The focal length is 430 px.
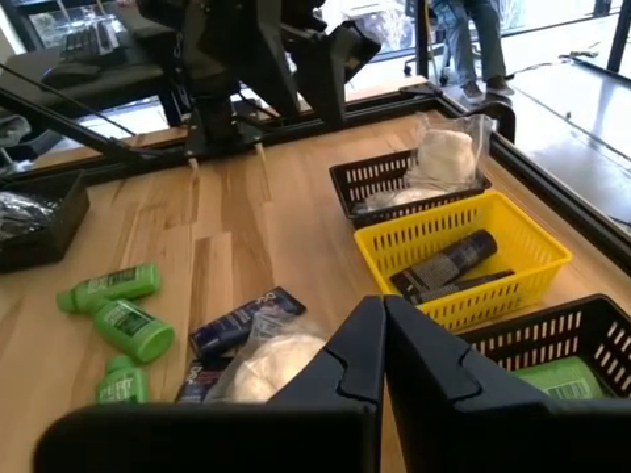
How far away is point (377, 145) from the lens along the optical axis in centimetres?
65.3

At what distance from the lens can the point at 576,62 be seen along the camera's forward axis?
2996mm

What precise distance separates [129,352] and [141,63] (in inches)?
32.69

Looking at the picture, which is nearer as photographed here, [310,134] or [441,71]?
[310,134]

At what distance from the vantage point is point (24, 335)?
447 millimetres

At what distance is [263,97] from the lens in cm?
27.1

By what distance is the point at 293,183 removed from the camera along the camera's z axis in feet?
1.97

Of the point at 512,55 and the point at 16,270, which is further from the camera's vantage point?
the point at 512,55

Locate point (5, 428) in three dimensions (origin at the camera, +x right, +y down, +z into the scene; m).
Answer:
(-0.248, 0.155, 0.359)

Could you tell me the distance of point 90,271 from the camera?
1.696 feet

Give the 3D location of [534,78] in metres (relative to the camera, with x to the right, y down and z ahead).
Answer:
(1.572, -1.138, 2.925)

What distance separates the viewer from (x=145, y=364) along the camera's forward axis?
38.8 centimetres

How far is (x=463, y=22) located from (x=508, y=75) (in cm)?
68.7

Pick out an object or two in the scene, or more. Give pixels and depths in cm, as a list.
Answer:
- black bin (425, 178): 47.0 cm

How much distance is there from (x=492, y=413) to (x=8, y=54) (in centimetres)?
381.3

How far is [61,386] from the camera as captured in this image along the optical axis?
0.39 meters

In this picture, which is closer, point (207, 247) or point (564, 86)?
point (207, 247)

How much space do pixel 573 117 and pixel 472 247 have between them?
2512 mm
